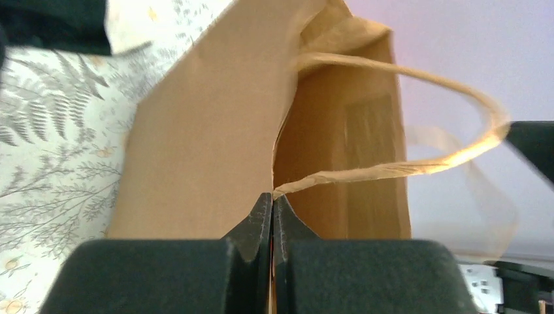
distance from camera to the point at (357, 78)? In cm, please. I'd say 23.5 cm.
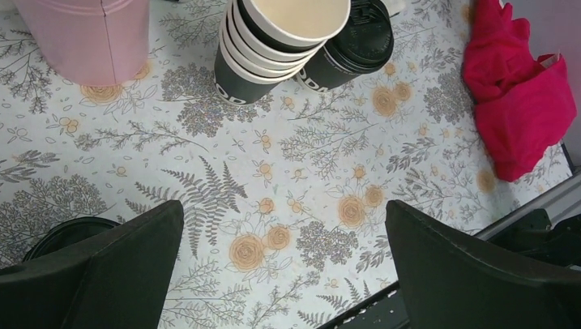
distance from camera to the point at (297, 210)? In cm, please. I'd say 42.6 cm.
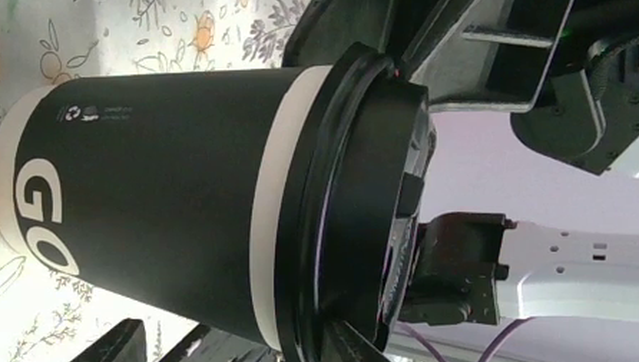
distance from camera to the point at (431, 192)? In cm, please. I'd say 85.4 cm.
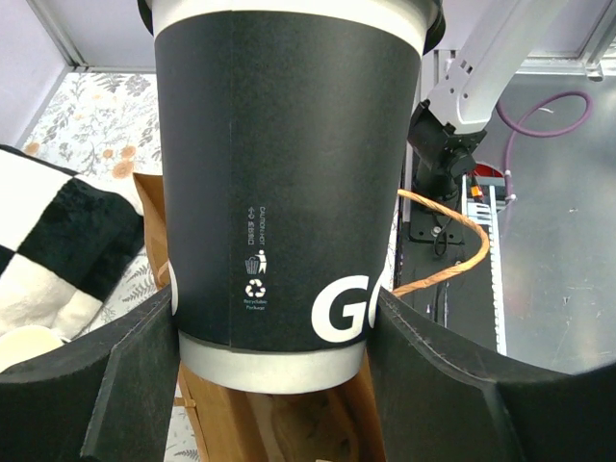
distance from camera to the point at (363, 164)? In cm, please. I'd say 10.1 cm.
